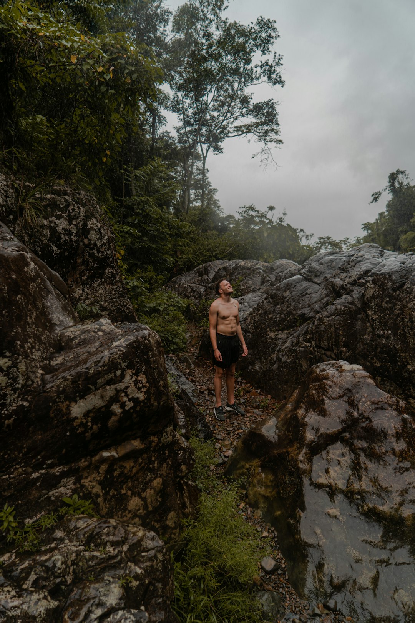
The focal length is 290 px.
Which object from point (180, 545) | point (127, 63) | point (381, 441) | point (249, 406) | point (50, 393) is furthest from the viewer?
point (249, 406)

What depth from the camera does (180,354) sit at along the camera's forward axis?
7.59 meters

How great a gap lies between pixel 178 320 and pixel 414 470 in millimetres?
6372

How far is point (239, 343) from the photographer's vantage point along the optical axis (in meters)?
6.14

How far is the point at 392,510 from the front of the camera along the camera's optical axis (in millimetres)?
2932

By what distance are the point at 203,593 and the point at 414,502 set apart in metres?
2.24

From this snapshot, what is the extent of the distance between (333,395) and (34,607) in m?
3.58

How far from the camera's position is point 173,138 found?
2259 centimetres

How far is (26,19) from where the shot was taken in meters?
3.59

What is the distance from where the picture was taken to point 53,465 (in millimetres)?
2174

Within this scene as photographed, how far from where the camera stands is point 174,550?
2611mm

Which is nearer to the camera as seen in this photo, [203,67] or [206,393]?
[206,393]

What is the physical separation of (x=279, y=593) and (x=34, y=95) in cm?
692

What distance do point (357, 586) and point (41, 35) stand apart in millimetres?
6774

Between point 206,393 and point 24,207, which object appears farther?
point 206,393

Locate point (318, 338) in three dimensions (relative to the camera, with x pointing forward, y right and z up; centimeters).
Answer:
(610, 232, -57)

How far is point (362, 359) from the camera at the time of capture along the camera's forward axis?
5.52m

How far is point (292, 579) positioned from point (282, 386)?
376 centimetres

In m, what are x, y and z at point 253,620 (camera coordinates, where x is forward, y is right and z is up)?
(2.29, 0.36, -2.44)

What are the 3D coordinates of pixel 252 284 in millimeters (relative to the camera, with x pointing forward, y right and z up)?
(12773, 1984, 1207)

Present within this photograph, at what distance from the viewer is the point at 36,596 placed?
167cm

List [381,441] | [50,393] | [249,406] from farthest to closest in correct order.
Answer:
[249,406] > [381,441] > [50,393]

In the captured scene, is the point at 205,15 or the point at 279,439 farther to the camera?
the point at 205,15
